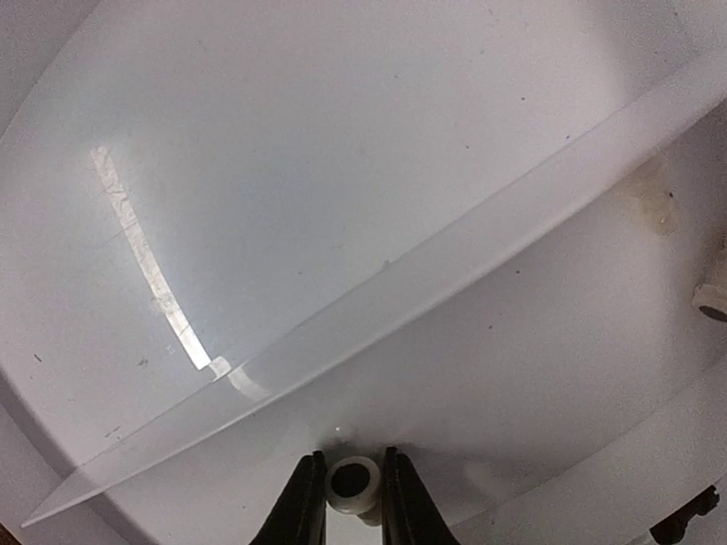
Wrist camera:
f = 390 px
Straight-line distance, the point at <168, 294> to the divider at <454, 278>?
2.6 inches
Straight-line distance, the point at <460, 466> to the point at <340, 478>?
1.3 inches
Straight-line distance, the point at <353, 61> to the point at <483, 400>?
3.1 inches
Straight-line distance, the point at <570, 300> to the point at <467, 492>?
2.3 inches
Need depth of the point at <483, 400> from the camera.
3.3 inches
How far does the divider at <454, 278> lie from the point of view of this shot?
3.1 inches
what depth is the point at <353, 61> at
2.7 inches
